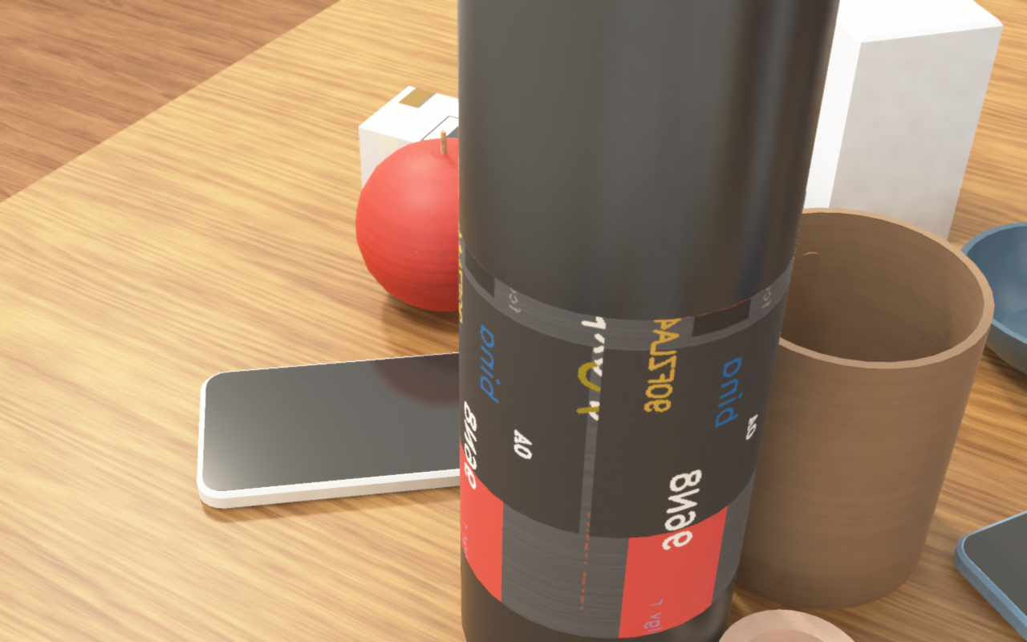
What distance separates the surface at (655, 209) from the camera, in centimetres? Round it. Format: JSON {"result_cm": 29}
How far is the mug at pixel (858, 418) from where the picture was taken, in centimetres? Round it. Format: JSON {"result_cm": 39}
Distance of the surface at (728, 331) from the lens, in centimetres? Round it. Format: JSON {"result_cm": 32}
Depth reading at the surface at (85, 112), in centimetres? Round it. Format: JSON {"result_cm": 227}
